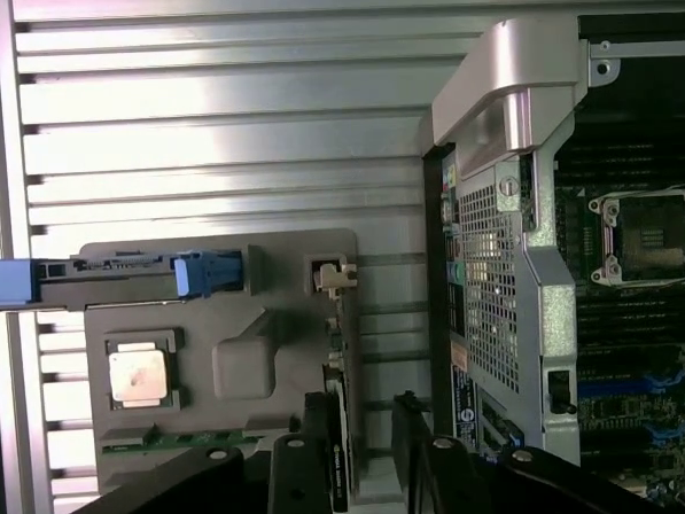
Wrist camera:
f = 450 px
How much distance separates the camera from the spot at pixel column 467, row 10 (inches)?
14.4 in
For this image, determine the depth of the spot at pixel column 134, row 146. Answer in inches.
14.3 in
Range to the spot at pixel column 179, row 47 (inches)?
14.3 in
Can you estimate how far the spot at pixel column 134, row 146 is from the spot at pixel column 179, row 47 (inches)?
3.4 in
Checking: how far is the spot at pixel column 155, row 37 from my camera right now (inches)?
14.2 in
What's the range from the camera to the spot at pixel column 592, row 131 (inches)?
13.8 in
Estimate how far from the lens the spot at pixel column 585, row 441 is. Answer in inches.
14.0 in
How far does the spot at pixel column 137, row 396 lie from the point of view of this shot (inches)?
13.4 in
